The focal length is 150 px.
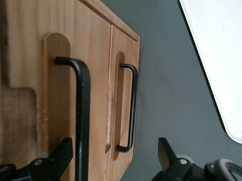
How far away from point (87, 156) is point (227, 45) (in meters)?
0.354

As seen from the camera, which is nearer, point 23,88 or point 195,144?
point 23,88

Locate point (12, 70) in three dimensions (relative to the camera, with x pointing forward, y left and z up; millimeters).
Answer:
(100, 76, 14)

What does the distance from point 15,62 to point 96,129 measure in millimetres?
141

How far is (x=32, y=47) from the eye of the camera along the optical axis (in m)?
0.111

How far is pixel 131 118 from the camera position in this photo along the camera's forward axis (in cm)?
28.7

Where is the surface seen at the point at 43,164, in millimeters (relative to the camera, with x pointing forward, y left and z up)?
(94, 52, -48)

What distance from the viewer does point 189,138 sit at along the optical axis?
14.38 inches

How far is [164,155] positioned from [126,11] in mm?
386

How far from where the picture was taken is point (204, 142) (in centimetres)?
35.2

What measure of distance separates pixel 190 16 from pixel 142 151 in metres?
0.371

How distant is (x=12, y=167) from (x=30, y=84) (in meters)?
0.058

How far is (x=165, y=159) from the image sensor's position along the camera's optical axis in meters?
0.112

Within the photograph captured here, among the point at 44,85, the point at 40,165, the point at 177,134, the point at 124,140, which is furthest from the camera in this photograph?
the point at 177,134

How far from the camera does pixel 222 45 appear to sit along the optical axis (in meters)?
0.317

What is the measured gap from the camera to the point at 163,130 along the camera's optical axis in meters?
0.388

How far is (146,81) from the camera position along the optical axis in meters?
0.393

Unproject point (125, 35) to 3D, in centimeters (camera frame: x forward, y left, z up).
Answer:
(28.4, -0.4, 11.0)

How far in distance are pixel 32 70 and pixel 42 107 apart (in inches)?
1.27

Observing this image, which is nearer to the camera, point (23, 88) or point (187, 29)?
point (23, 88)

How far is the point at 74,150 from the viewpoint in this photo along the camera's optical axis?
0.152m

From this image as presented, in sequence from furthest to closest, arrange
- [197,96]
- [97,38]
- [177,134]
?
[177,134] → [197,96] → [97,38]

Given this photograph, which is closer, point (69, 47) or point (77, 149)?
point (77, 149)
